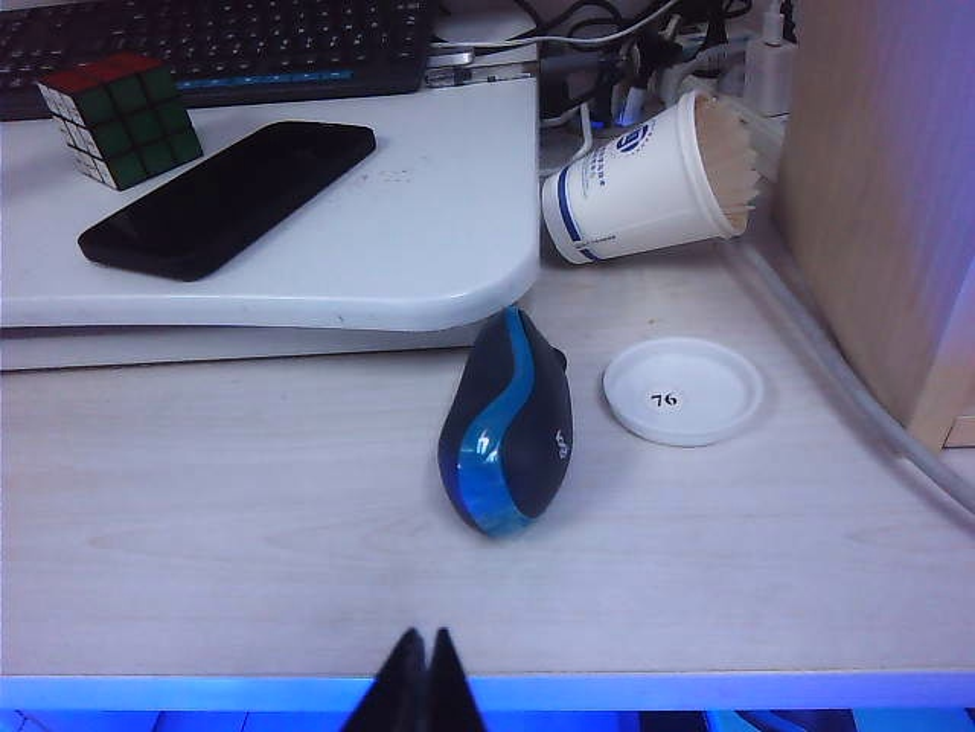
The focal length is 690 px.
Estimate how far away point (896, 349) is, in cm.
27.1
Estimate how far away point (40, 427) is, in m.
0.35
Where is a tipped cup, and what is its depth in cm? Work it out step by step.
Location: (648, 183)
Opposite edges: (642, 123), (664, 247)
Size in pixels = √((664 - 642)² + (247 - 123)²) = 126 px
Real size ≈ 6.3 cm
Distance from the camera = focal length × real size / size in pixels = 690 × 6.3 / 126 = 34.5 cm
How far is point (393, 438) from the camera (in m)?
0.32
